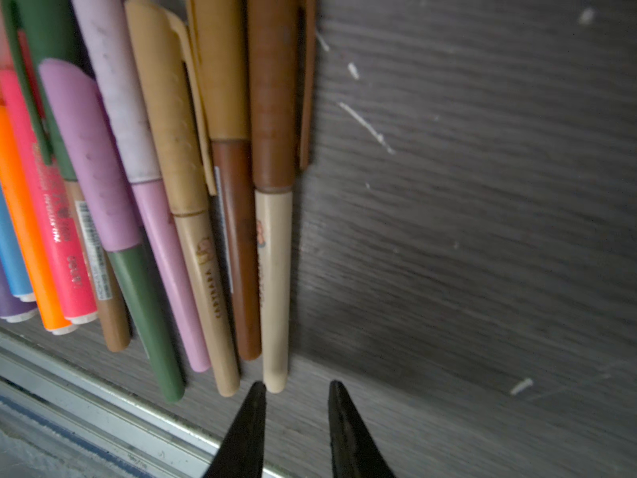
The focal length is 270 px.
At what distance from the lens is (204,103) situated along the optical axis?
0.077 meters

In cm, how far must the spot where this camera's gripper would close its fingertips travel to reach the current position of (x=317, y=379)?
2.0

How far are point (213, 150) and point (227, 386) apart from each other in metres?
0.092

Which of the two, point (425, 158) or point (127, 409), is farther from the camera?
point (127, 409)

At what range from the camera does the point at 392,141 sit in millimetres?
79

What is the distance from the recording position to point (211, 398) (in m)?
0.133

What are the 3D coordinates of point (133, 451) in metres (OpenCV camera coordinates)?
(-0.119, 0.128, 0.165)

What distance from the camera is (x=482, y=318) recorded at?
9.0 centimetres

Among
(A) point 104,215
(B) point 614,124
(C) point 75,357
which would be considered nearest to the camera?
(B) point 614,124

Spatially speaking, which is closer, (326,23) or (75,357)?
(326,23)

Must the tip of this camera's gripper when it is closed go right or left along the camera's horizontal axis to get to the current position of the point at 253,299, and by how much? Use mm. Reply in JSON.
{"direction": "left", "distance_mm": 19}

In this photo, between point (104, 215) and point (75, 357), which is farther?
point (75, 357)

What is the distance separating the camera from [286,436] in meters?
0.129

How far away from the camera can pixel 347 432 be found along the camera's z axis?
0.073m

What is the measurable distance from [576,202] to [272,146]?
0.271ft

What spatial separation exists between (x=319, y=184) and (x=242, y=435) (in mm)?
70

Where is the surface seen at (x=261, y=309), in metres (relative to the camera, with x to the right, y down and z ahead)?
(-0.021, 0.024, 0.096)

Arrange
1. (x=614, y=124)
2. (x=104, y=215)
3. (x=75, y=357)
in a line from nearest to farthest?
(x=614, y=124)
(x=104, y=215)
(x=75, y=357)

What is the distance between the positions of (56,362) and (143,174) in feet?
0.513

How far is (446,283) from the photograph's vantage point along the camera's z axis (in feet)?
0.291

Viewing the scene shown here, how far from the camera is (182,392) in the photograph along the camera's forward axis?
0.131 metres

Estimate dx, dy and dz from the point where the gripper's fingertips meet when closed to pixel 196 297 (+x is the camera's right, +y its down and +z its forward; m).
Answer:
(-0.042, -0.030, 0.005)

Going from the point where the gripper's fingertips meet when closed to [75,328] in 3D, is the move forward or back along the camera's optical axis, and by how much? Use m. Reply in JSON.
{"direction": "forward", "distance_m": 0.035}

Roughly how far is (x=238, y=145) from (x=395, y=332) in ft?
0.261

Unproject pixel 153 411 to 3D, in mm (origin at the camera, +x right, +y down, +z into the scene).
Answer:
(-95, 92, 148)

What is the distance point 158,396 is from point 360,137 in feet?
0.533

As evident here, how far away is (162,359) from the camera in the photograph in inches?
4.70
